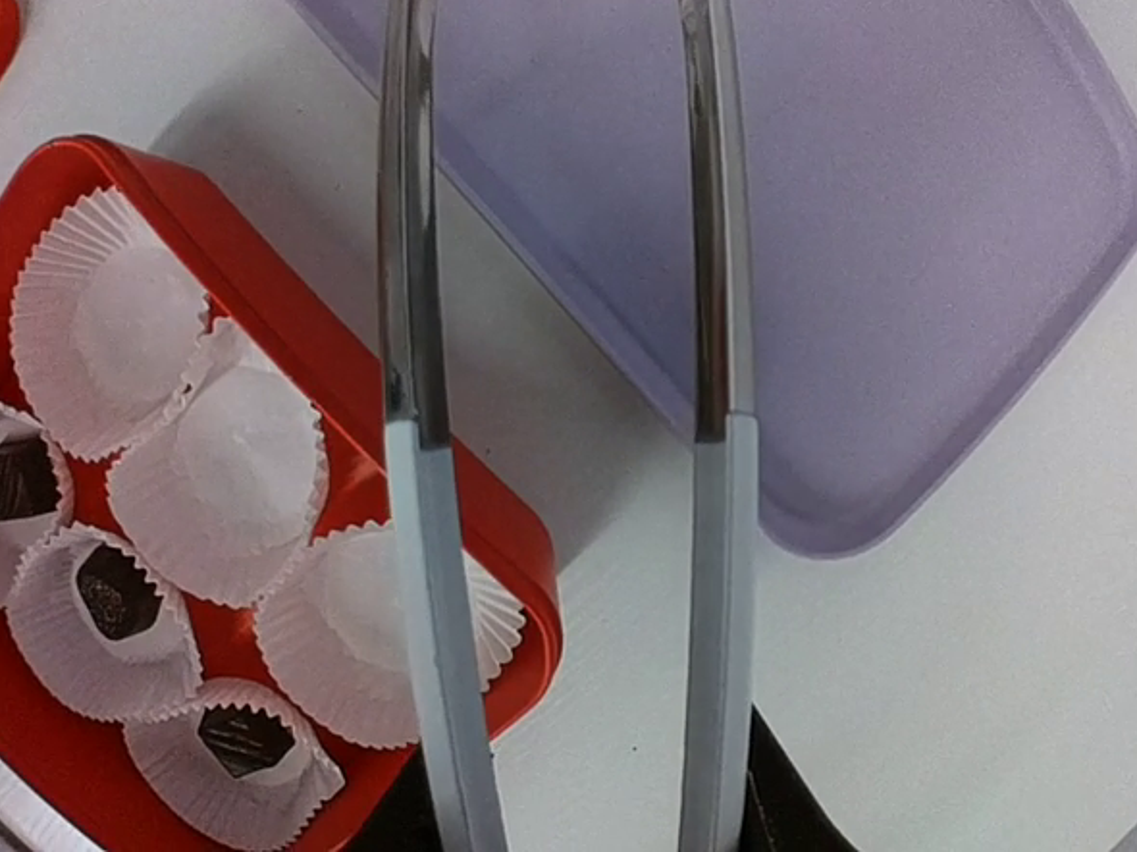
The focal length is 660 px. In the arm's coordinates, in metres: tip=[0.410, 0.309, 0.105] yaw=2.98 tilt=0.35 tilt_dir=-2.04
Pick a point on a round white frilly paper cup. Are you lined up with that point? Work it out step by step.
Round white frilly paper cup: pixel (110, 679)
Spot straight below the gripper: (553, 521)
Gap right in the picture ≈ -0.160 m
Gap up in the picture ≈ -0.056 m
Picture right, in the arm's axes = (cos(yaw), sin(yaw)) = (cos(2.98), sin(2.98)) = (-0.987, 0.161)
Picture up, in the arm's axes = (-sin(yaw), cos(yaw)) = (-0.161, -0.987)
Move = gap right * picture right + gap up * picture up = -0.160 * (-0.987, 0.161) + (-0.056) * (-0.161, -0.987) = (0.167, 0.030) m
New position = tip + move = (0.410, 0.309) + (0.167, 0.030) = (0.577, 0.339) m
Length of the move = sqrt(0.167^2 + 0.030^2) = 0.170 m
Lined up (within 0.02 m)? 0.170 >= 0.02, so no
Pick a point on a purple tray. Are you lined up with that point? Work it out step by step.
Purple tray: pixel (952, 172)
Spot straight below the gripper: (553, 521)
Gap right in the picture ≈ 0.134 m
Gap up in the picture ≈ 0.109 m
Picture right, in the arm's axes = (cos(yaw), sin(yaw)) = (cos(2.98), sin(2.98)) = (-0.987, 0.161)
Picture up, in the arm's axes = (-sin(yaw), cos(yaw)) = (-0.161, -0.987)
Move = gap right * picture right + gap up * picture up = 0.134 * (-0.987, 0.161) + 0.109 * (-0.161, -0.987) = (-0.150, -0.086) m
New position = tip + move = (0.410, 0.309) + (-0.150, -0.086) = (0.260, 0.223) m
Length of the move = sqrt((-0.150)^2 + (-0.086)^2) = 0.173 m
Lined up (within 0.02 m)? 0.173 >= 0.02, so no
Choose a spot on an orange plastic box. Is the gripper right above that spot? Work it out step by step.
Orange plastic box: pixel (72, 756)
Spot straight below the gripper: (553, 521)
Gap right in the picture ≈ -0.176 m
Gap up in the picture ≈ -0.081 m
Picture right, in the arm's axes = (cos(yaw), sin(yaw)) = (cos(2.98), sin(2.98)) = (-0.987, 0.161)
Picture up, in the arm's axes = (-sin(yaw), cos(yaw)) = (-0.161, -0.987)
Move = gap right * picture right + gap up * picture up = -0.176 * (-0.987, 0.161) + (-0.081) * (-0.161, -0.987) = (0.187, 0.052) m
New position = tip + move = (0.410, 0.309) + (0.187, 0.052) = (0.597, 0.361) m
Length of the move = sqrt(0.187^2 + 0.052^2) = 0.194 m
Lined up (within 0.02 m)? 0.194 >= 0.02, so no
